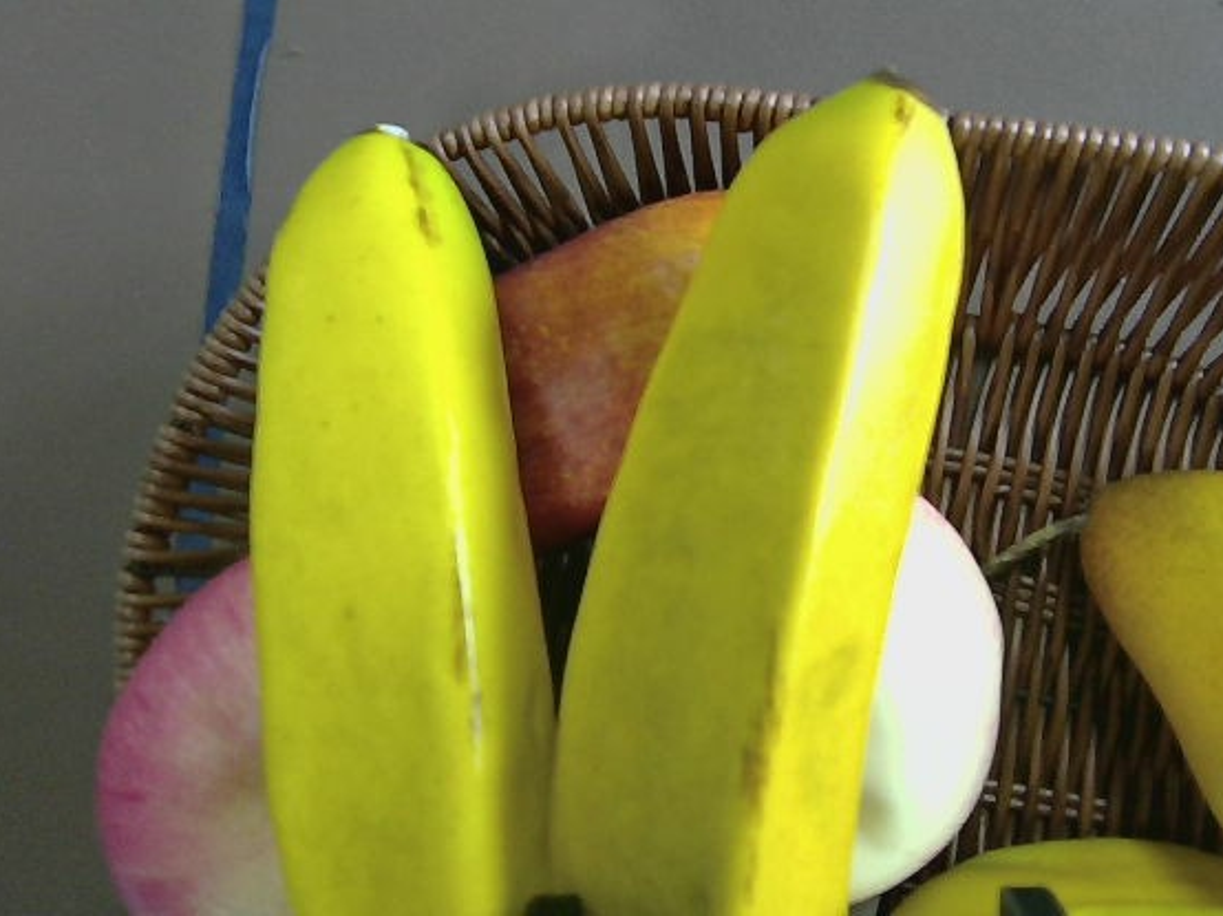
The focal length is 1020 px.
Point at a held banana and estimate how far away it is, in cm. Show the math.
Pixel: (760, 522)
Edges: (619, 477), (908, 530)
Span in pixels = √((908 − 619)² + (530 − 477)²) = 294 px
True span ≈ 4.0 cm
Distance from the camera = focal length × true span ÷ span in pixels = 1020 × 4.0 ÷ 294 = 13.9 cm
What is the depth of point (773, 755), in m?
0.12
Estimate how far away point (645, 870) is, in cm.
12.8
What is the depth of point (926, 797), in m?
0.16
